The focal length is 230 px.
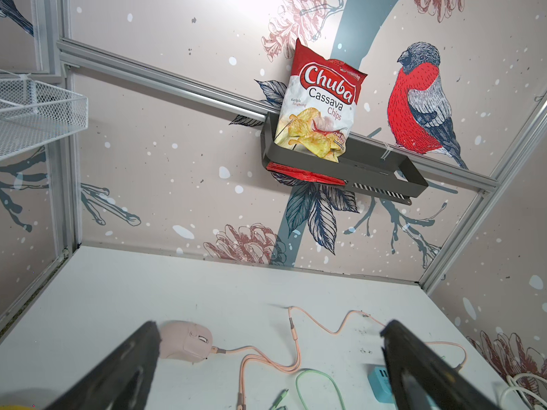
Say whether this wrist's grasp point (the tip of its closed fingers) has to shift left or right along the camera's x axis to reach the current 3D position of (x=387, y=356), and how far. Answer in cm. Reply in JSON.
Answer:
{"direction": "right", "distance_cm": 4.7}

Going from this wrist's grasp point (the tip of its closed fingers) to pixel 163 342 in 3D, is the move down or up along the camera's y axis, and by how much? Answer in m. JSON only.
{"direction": "down", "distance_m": 0.183}

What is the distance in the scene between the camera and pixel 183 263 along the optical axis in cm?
62.3

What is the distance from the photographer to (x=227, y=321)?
52.1 cm

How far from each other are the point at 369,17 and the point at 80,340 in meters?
0.847

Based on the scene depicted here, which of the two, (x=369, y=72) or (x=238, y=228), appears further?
(x=238, y=228)

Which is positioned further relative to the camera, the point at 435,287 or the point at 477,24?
the point at 435,287

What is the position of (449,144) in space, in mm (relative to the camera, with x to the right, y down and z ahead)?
(530, -173, 703)

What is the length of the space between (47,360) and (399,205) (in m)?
0.909

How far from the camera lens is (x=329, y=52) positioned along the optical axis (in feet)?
1.775

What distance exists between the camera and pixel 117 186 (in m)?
0.569

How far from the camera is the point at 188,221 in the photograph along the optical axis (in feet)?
2.132

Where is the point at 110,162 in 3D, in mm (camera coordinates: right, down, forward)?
(-390, -95, 542)

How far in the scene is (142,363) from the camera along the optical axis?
0.274 feet

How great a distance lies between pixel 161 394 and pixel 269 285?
0.335m

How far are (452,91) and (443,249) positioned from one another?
538 millimetres

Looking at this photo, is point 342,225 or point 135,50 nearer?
point 135,50

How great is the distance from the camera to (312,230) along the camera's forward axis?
0.754 m

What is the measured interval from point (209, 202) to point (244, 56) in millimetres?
350

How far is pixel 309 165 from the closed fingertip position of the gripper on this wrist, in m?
0.395

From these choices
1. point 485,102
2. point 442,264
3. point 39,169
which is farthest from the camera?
point 442,264

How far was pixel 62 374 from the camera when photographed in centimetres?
35.4

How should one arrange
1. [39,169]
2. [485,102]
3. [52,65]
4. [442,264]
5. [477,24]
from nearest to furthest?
[52,65] → [39,169] → [477,24] → [485,102] → [442,264]

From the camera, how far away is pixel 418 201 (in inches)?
30.71

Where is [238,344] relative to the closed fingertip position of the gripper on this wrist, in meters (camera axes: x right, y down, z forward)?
(-0.073, 0.223, 0.388)

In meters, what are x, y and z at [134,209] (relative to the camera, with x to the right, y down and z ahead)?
(-0.368, 0.012, 0.603)

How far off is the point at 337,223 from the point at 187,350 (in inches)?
21.15
